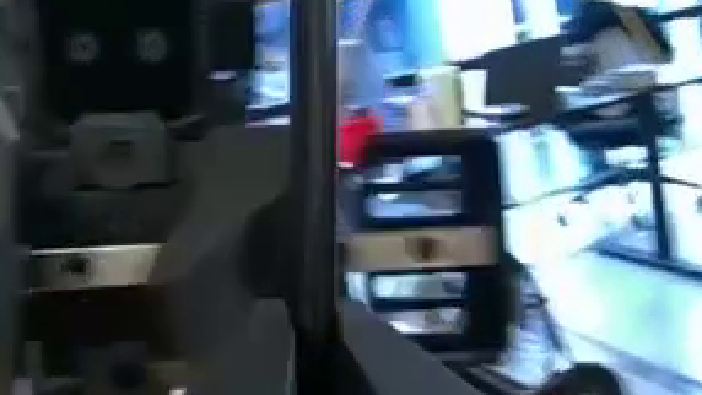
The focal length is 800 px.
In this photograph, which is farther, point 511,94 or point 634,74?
point 634,74

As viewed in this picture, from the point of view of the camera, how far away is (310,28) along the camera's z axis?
9.8 centimetres

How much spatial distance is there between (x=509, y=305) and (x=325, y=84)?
0.113 m

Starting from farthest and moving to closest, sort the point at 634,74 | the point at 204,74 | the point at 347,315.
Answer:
the point at 634,74 → the point at 204,74 → the point at 347,315

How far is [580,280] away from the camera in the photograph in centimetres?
348.8

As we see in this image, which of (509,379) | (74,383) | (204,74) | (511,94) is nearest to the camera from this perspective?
(74,383)

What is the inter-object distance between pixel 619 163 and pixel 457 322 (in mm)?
4075

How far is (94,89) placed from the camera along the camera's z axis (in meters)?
0.201

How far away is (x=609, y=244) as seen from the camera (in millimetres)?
3812

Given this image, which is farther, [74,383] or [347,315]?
[74,383]

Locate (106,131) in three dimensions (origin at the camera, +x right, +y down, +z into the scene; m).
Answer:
(-0.060, -0.016, 0.188)

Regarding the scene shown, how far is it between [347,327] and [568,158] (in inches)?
161.87

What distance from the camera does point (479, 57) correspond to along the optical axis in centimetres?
287.2

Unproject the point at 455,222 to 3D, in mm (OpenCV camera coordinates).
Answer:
(24, 6, 198)

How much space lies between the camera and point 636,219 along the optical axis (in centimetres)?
401.6

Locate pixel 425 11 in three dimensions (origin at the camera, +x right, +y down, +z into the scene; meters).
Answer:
(0.344, -0.900, 3.900)

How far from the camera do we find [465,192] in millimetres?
201

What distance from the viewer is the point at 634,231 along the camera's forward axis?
3886 millimetres

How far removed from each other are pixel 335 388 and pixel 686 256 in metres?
3.698

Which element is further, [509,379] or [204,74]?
[509,379]

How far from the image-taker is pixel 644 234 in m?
3.827

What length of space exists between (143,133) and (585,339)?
2.920 meters

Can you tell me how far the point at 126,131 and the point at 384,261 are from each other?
0.230ft
